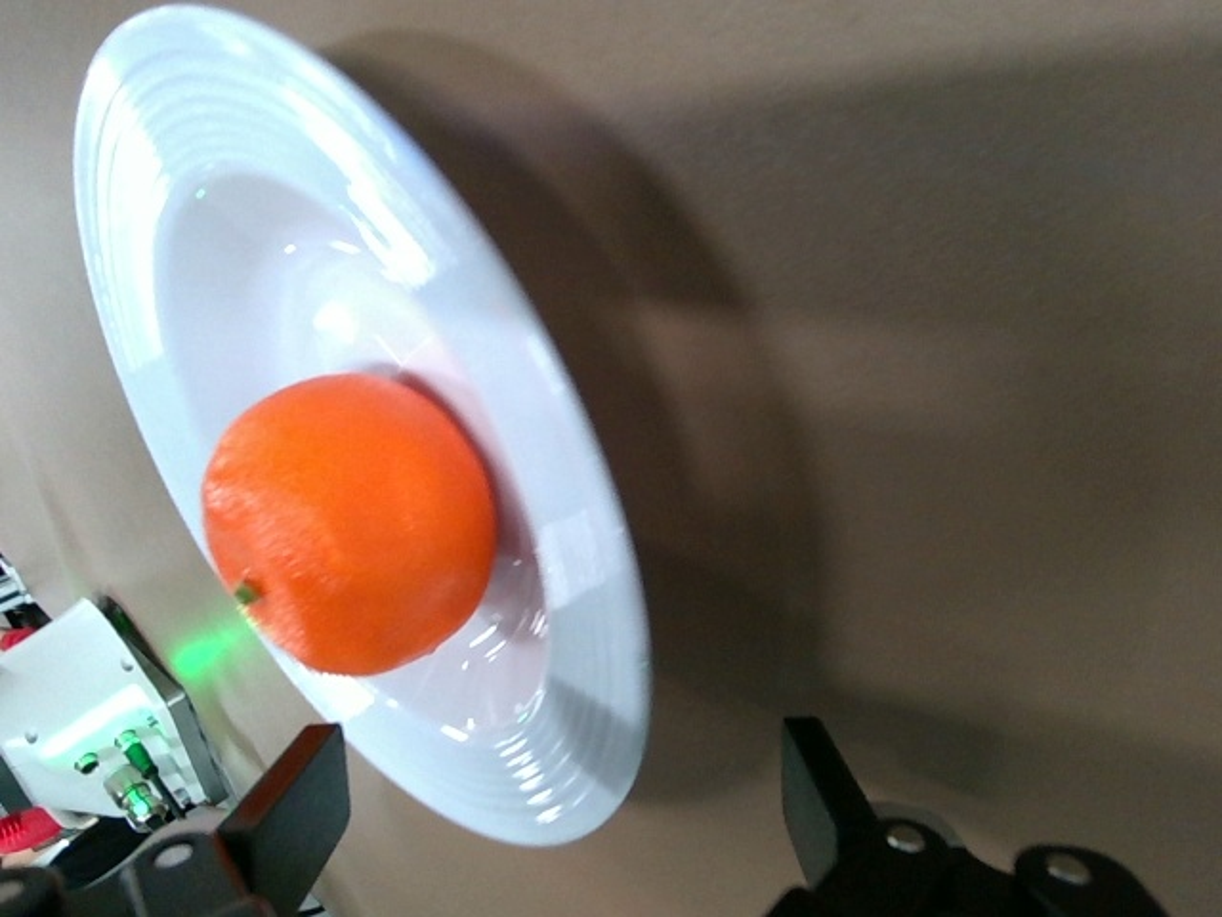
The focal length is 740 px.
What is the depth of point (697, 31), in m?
0.113
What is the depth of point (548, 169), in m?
0.143
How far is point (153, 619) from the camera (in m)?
0.569
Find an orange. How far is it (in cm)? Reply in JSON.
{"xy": [350, 514], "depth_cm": 15.8}
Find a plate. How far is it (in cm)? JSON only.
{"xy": [273, 239], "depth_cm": 18.8}
